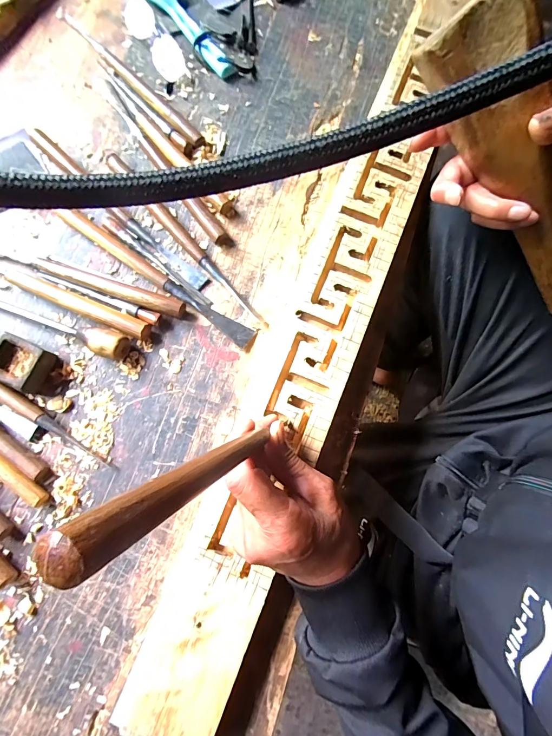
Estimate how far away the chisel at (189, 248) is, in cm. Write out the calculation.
Endpoints: (108, 154), (264, 325)
Real span ≈ 25.3 cm
Span in the image = √((264 − 108)² + (325 − 154)²) = 231 px
Focal length ≈ 350 px
Depth = focal length × real span / span in the image = 350 × 25.3 / 231 = 38.3 cm
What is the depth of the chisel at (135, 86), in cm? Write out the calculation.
Endpoints: (62, 13), (201, 145)
Real span ≈ 22.9 cm
Span in the image = √((201 − 62)² + (145 − 13)²) = 192 px
Depth = focal length × real span / span in the image = 350 × 22.9 / 192 = 41.7 cm
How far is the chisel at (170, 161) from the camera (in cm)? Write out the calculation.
Endpoints: (106, 70), (231, 246)
Real span ≈ 24.7 cm
Span in the image = √((231 − 106)² + (246 − 70)²) = 216 px
Depth = focal length × real span / span in the image = 350 × 24.7 / 216 = 40.0 cm
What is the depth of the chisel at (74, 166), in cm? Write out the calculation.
Endpoints: (28, 132), (202, 287)
Real span ≈ 25.6 cm
Span in the image = √((202 − 28)² + (287 − 132)²) = 233 px
Depth = focal length × real span / span in the image = 350 × 25.6 / 233 = 38.5 cm
